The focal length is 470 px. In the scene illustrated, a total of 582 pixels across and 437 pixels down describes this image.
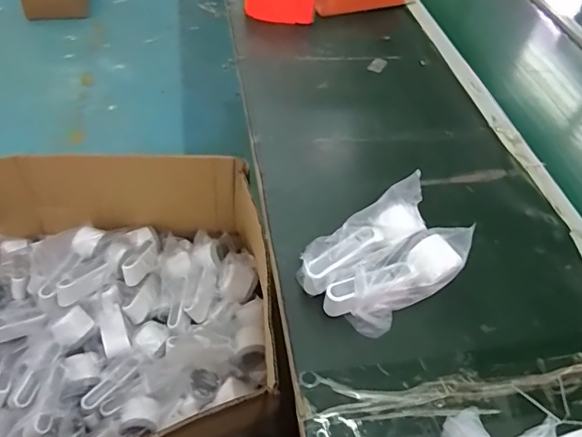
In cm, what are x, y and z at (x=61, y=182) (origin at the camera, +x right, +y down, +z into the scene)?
(-42.0, -6.5, 86.4)

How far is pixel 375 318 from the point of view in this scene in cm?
50.9

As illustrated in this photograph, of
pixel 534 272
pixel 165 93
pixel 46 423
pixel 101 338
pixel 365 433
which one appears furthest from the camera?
pixel 165 93

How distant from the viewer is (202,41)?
2.28 metres

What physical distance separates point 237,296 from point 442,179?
39.8 centimetres

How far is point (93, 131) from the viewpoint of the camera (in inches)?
76.35

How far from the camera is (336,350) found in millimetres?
512

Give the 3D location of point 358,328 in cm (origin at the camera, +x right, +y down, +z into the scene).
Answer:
(7.6, 12.3, 53.2)

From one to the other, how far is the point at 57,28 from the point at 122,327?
2107mm

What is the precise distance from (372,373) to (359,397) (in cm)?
3.0

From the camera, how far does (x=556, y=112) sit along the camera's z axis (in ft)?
6.94

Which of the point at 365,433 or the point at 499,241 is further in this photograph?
the point at 499,241

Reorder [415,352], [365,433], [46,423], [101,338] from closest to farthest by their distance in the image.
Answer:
[365,433], [415,352], [46,423], [101,338]

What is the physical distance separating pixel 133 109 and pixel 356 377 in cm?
176.4

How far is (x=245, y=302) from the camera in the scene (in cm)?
82.7

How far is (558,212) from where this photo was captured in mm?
665

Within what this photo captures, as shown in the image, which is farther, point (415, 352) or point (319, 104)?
point (319, 104)

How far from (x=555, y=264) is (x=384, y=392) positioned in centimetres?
29.3

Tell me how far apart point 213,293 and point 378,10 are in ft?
2.29

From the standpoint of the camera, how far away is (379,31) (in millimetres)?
982

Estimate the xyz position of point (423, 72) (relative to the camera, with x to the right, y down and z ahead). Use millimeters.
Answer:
(249, -274, 887)

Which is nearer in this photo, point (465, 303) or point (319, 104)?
point (465, 303)

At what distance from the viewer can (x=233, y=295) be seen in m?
0.84
